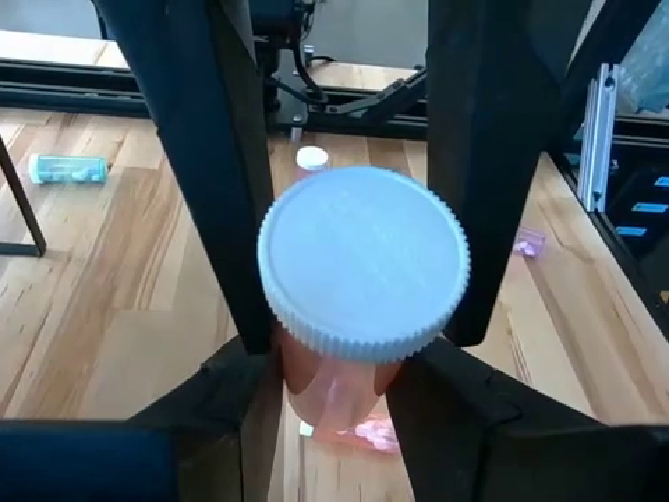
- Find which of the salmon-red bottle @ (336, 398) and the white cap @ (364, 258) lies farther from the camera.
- The salmon-red bottle
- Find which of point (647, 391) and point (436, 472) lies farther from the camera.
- Point (647, 391)
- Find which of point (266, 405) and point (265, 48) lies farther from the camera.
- Point (265, 48)
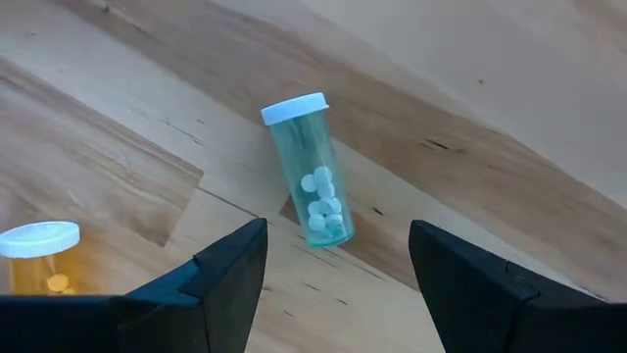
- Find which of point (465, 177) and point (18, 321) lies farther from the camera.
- Point (465, 177)
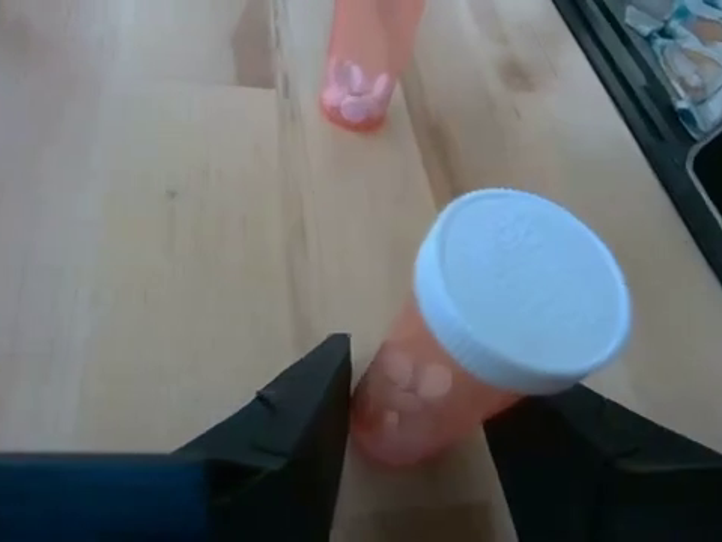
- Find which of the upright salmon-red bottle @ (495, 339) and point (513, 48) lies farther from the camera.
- Point (513, 48)
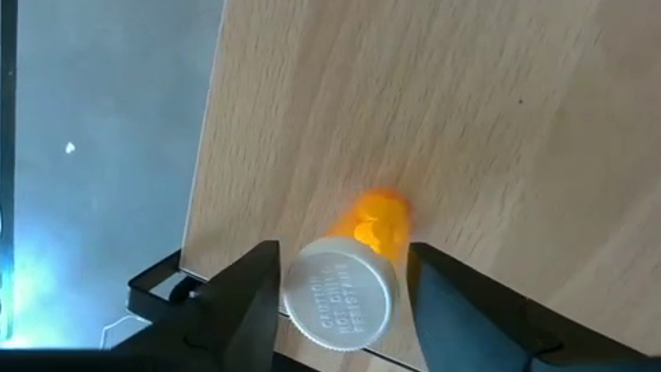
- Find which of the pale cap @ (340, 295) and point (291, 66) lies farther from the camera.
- Point (291, 66)
